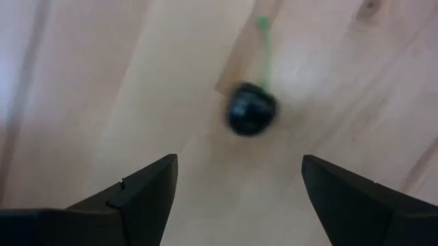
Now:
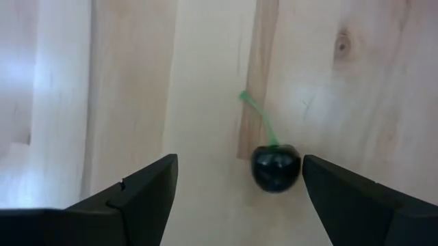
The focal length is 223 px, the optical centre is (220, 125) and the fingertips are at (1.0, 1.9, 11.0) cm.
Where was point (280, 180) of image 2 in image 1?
[252, 123]
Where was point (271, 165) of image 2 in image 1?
[247, 106]
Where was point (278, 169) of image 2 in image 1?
[253, 112]
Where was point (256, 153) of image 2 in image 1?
[237, 88]
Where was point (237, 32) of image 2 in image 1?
out of view
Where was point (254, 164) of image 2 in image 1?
[230, 99]
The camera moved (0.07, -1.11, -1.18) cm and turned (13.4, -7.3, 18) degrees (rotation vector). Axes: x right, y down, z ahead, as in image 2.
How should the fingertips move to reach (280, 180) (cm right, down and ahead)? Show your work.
Same point in image 1: (252, 123)
Lens distortion: small
Without the rotation = (252, 123) rotated by (-13.4, 7.3, -18) degrees = (288, 161)
Shift in y = 161 - 180 = -19 px
Pixels from centre = 161 - 125 = 36 px
Depth = (focal length * move down - pixels from centre * move ahead) / shift = (223 * (-1.11) - 36 * (-1.18)) / (-19) = (-247.53 - (-42.48)) / (-19) = -205.05 / (-19) = 10.8 cm
Right of the camera = (x - centre x) * depth / focal length = (280 - 220) * 10.8 / 223 = 2.9 cm
Down from the camera = (y - centre y) * depth / focal length = (180 - 125) * 10.8 / 223 = 2.7 cm
From the fingertips = (right, down, depth) - fingertips = (2.9, 2.7, 10.8) - (1.0, 1.9, 11.0) = (1.9, 0.8, -0.2) cm
Between the fingers? yes
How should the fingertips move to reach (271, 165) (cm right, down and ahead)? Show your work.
Same point in image 1: (247, 106)
Lens distortion: small
Without the rotation = (247, 106) rotated by (-13.4, 7.3, -18) degrees = (277, 146)
Shift in y = 146 - 165 = -19 px
Pixels from centre = 146 - 125 = 21 px
Depth = (focal length * move down - pixels from centre * move ahead) / shift = (223 * (-1.11) - 21 * (-1.18)) / (-19) = (-247.53 - (-24.78)) / (-19) = -222.75 / (-19) = 11.7 cm
Right of the camera = (x - centre x) * depth / focal length = (271 - 220) * 11.7 / 223 = 2.7 cm
Down from the camera = (y - centre y) * depth / focal length = (165 - 125) * 11.7 / 223 = 2.1 cm
From the fingertips = (right, down, depth) - fingertips = (2.7, 2.1, 11.7) - (1.0, 1.9, 11.0) = (1.7, 0.2, 0.7) cm
Between the fingers? maybe
